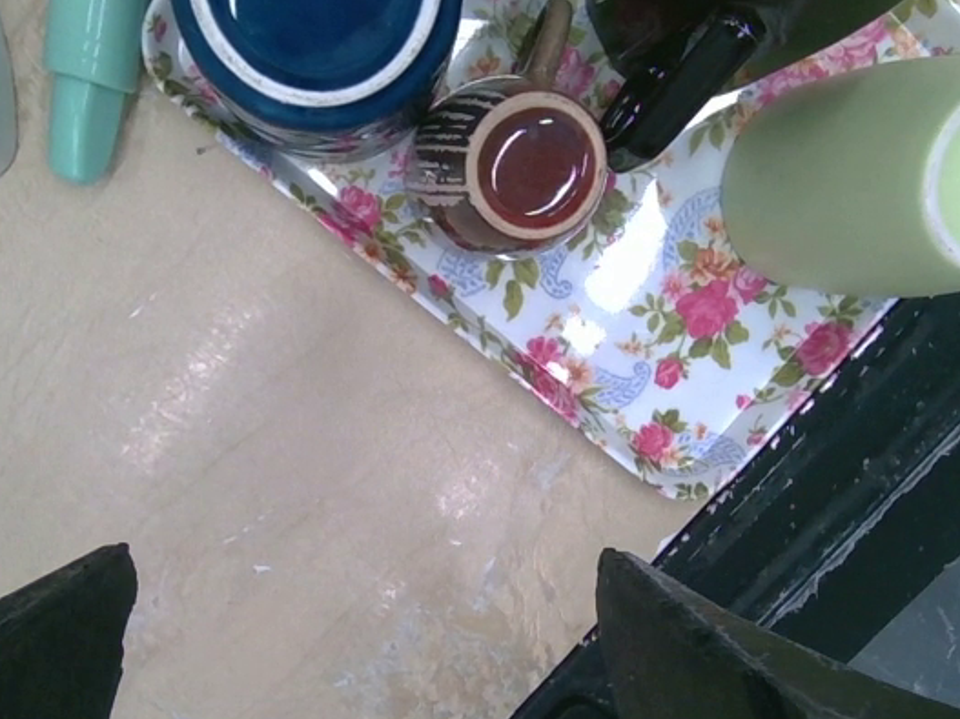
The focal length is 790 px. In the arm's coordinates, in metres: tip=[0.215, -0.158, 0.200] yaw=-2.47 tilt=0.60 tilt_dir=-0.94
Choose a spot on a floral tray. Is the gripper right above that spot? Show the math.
Floral tray: at (671, 352)
Going straight down, the gripper lands at: (372, 383)
Gap right in the picture ≈ 0.127 m
Gap up in the picture ≈ 0.014 m
Picture right, in the arm's axes = (cos(yaw), sin(yaw)) = (cos(-2.47), sin(-2.47)) = (-0.783, -0.622)
Picture up, in the arm's axes = (-sin(yaw), cos(yaw)) = (0.622, -0.783)
Move = gap right × picture right + gap up × picture up = 0.127 × (-0.783, -0.622) + 0.014 × (0.622, -0.783) = (-0.091, -0.090) m
Goal = tip + move = (0.215, -0.158) + (-0.091, -0.090) = (0.124, -0.248) m
Distance to move = √((-0.091)² + (-0.090)²) = 0.128 m
Lined up (within 0.02 m)? 0.128 ≥ 0.02, so no
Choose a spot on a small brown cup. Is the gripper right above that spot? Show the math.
Small brown cup: at (505, 172)
Going straight down, the gripper lands at: (372, 383)
Gap right in the picture ≈ 0.039 m
Gap up in the picture ≈ 0.079 m
Picture right, in the arm's axes = (cos(yaw), sin(yaw)) = (cos(-2.47), sin(-2.47)) = (-0.783, -0.622)
Picture up, in the arm's axes = (-sin(yaw), cos(yaw)) = (0.622, -0.783)
Move = gap right × picture right + gap up × picture up = 0.039 × (-0.783, -0.622) + 0.079 × (0.622, -0.783) = (0.019, -0.086) m
Goal = tip + move = (0.215, -0.158) + (0.019, -0.086) = (0.234, -0.244) m
Distance to move = √(0.019² + (-0.086)²) = 0.088 m
Lined up (within 0.02 m)? 0.088 ≥ 0.02, so no
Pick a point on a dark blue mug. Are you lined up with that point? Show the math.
Dark blue mug: at (323, 60)
Going straight down, the gripper lands at: (372, 383)
Gap right in the picture ≈ -0.013 m
Gap up in the picture ≈ 0.107 m
Picture right, in the arm's axes = (cos(yaw), sin(yaw)) = (cos(-2.47), sin(-2.47)) = (-0.783, -0.622)
Picture up, in the arm's axes = (-sin(yaw), cos(yaw)) = (0.622, -0.783)
Move = gap right × picture right + gap up × picture up = -0.013 × (-0.783, -0.622) + 0.107 × (0.622, -0.783) = (0.077, -0.076) m
Goal = tip + move = (0.215, -0.158) + (0.077, -0.076) = (0.292, -0.234) m
Distance to move = √(0.077² + (-0.076)²) = 0.108 m
Lined up (within 0.02 m)? 0.108 ≥ 0.02, so no
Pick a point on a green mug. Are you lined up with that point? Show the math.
Green mug: at (919, 172)
Going straight down, the gripper lands at: (372, 383)
Gap right in the picture ≈ 0.156 m
Gap up in the picture ≈ 0.080 m
Picture right, in the arm's axes = (cos(yaw), sin(yaw)) = (cos(-2.47), sin(-2.47)) = (-0.783, -0.622)
Picture up, in the arm's axes = (-sin(yaw), cos(yaw)) = (0.622, -0.783)
Move = gap right × picture right + gap up × picture up = 0.156 × (-0.783, -0.622) + 0.080 × (0.622, -0.783) = (-0.072, -0.160) m
Goal = tip + move = (0.215, -0.158) + (-0.072, -0.160) = (0.143, -0.318) m
Distance to move = √((-0.072)² + (-0.160)²) = 0.175 m
Lined up (within 0.02 m)? 0.175 ≥ 0.02, so no
